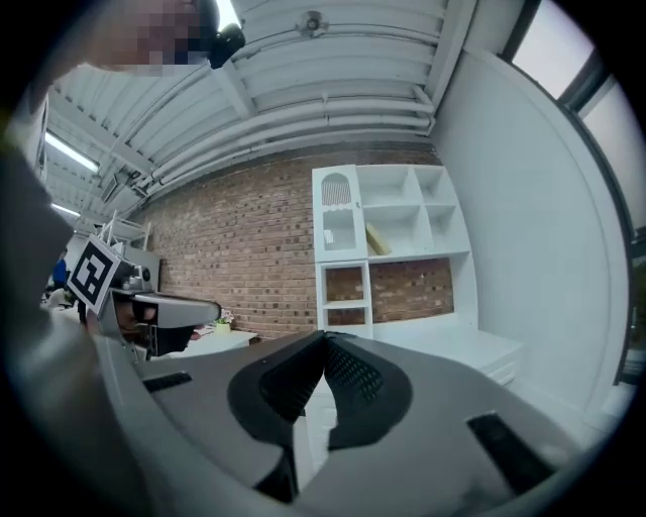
Where along the depth axis is the surface at (186, 201), counting from the camera?
around 1554mm

Where along the depth axis is the surface at (385, 323), counting from the camera?
around 996mm

Where along the depth axis is the book at (377, 240), counting from the camera?
around 873mm

Where along the depth axis is the surface at (322, 235), counting from the camera?
around 890mm

Where along the depth axis is the surface at (379, 179), counting from the camera?
around 1053mm

Where along the depth axis is the surface at (301, 182), counting from the camera?
around 1348mm

Tell me the distance from the viewpoint to the surface at (370, 185).
around 1126mm

